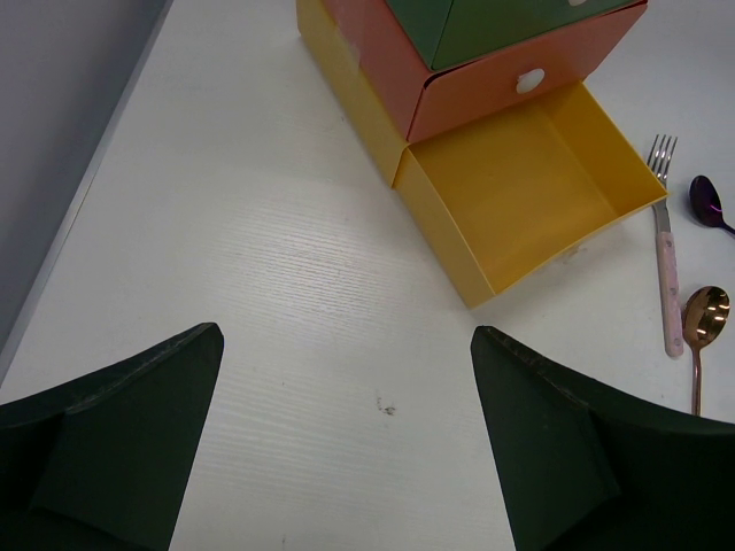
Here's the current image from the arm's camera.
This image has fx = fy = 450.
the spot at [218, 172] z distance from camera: 15.6 in.
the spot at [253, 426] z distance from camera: 13.2 in.
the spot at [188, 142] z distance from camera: 15.8 in.
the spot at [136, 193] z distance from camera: 15.1 in.
